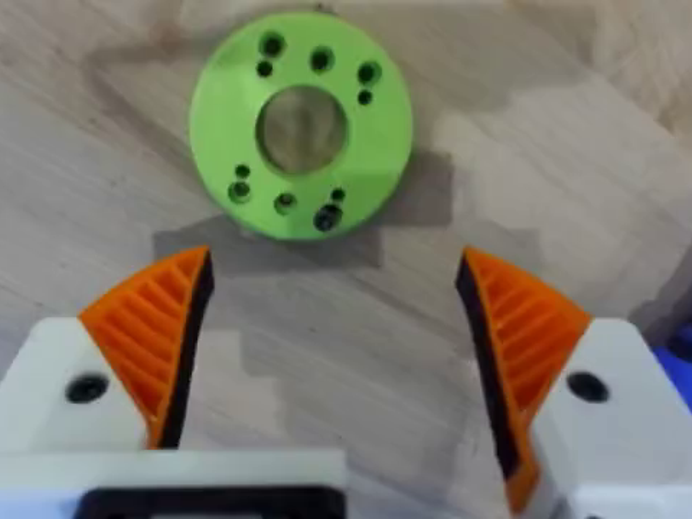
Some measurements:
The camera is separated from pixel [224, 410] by 0.270 meters.
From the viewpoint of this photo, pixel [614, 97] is 0.241 meters away.
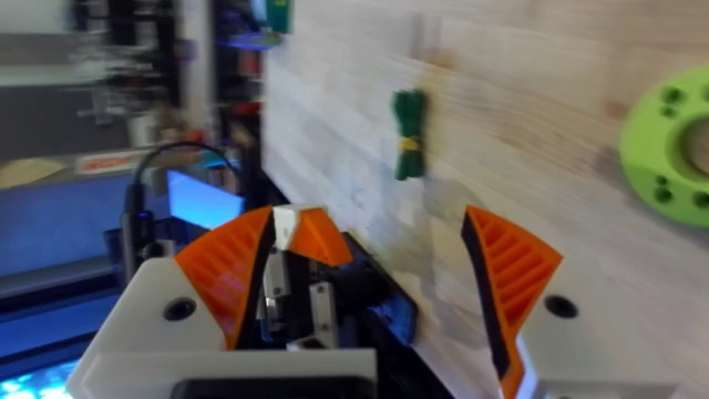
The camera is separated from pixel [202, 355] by 0.098 meters.
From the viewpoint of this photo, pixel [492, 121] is 0.370 meters away.
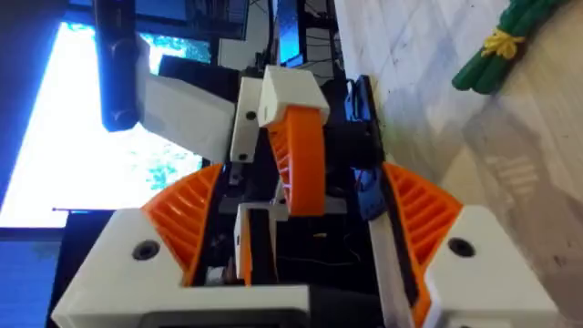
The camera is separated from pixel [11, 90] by 2.488 meters.
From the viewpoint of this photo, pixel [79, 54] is 3.169 meters away.
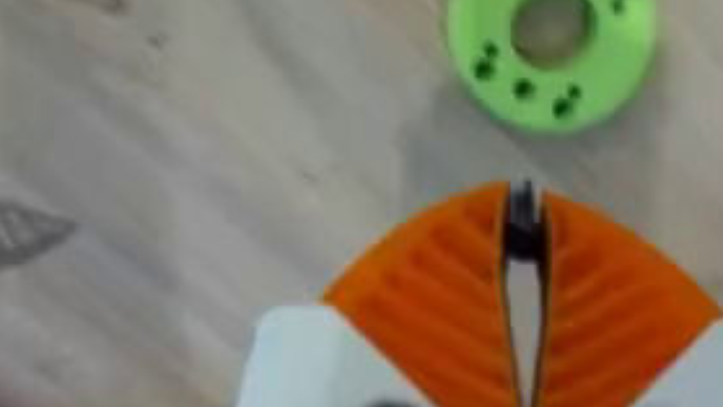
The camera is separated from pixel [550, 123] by 0.403 meters.
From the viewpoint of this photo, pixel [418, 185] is 0.436 meters away.
